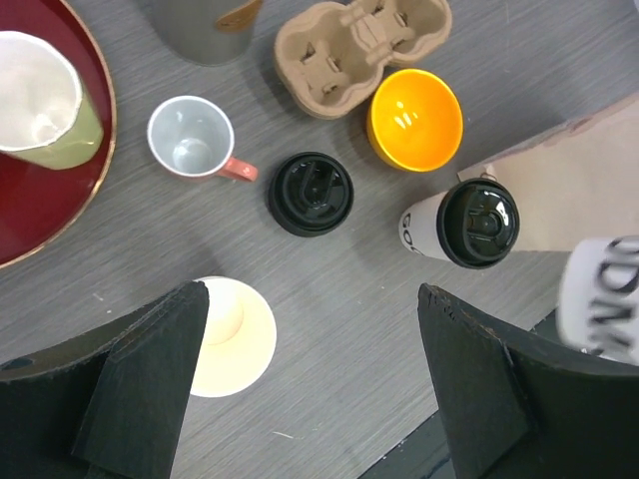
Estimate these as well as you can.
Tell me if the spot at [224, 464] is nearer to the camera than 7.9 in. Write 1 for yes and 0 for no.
0
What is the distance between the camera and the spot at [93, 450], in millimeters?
About 73 mm from the camera.
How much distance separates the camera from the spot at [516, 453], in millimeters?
Around 77 mm.
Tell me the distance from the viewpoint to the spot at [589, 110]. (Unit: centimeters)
57.5 cm or so.
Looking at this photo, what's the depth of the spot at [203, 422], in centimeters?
That's 40.9 cm.
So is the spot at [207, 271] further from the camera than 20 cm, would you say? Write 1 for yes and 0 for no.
1
